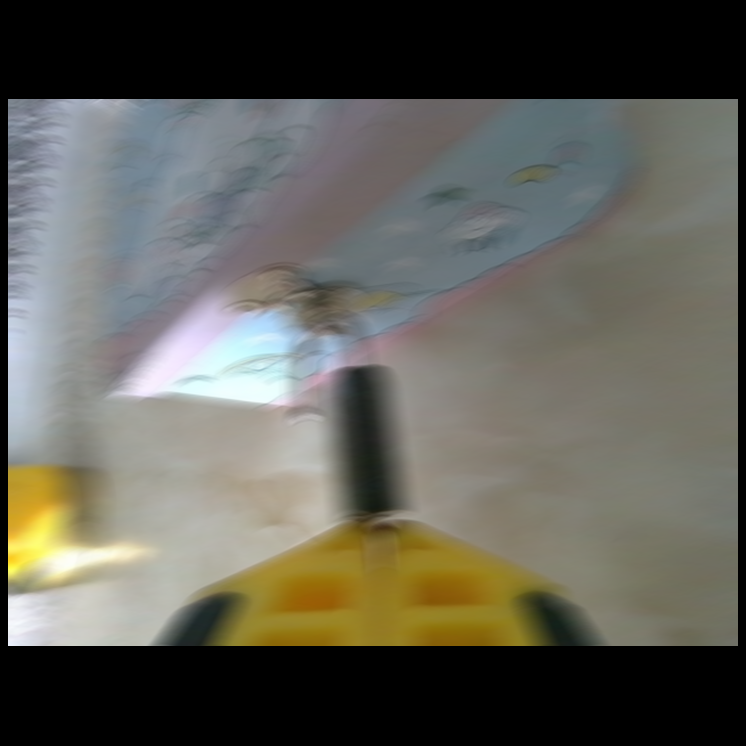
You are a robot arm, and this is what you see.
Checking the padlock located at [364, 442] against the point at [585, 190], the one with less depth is the padlock located at [364, 442].
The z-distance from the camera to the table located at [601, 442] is 116 mm.
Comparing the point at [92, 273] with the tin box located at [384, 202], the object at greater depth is the point at [92, 273].
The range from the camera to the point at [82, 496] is 353 mm.
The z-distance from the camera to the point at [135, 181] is 170 mm.
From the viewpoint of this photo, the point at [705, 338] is 104 mm away.
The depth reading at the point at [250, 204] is 106 mm.
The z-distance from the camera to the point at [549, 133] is 90 mm.
